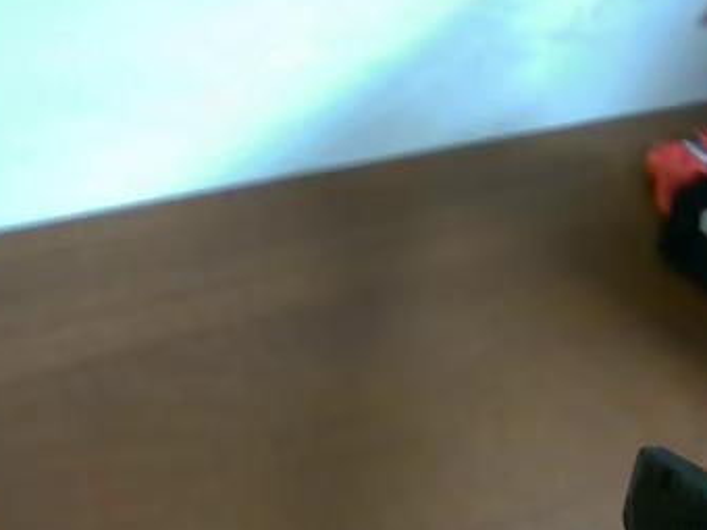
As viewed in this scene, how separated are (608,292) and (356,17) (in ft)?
1.158

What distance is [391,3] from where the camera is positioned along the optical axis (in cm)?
57.8

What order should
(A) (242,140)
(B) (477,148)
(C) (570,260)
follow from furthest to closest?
1. (B) (477,148)
2. (C) (570,260)
3. (A) (242,140)

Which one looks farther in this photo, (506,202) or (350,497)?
(506,202)

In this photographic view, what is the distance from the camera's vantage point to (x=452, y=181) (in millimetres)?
729

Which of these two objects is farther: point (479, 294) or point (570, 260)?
point (570, 260)

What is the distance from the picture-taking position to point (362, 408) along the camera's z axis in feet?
1.717

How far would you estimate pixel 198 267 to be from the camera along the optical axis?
1.898ft

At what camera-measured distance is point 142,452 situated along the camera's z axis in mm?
461

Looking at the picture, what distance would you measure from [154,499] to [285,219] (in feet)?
0.946

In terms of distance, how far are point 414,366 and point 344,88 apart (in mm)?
263

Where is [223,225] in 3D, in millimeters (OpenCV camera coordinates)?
(-120, -37, 616)

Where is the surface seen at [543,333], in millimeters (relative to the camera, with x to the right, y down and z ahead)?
(168, 61, 615)

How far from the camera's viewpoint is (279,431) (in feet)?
1.627

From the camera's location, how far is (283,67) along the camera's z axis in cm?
57.4

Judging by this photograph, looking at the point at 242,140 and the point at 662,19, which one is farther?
the point at 662,19

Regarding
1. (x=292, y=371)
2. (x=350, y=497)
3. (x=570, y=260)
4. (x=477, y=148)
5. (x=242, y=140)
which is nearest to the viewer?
(x=350, y=497)

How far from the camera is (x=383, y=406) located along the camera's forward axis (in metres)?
0.529

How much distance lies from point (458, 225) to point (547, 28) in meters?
0.223

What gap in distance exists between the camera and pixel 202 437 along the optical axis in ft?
1.569

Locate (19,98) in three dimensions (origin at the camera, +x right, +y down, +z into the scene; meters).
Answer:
(-0.247, -0.123, 0.479)

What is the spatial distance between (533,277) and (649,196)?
0.229 m

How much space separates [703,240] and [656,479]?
27.73 inches
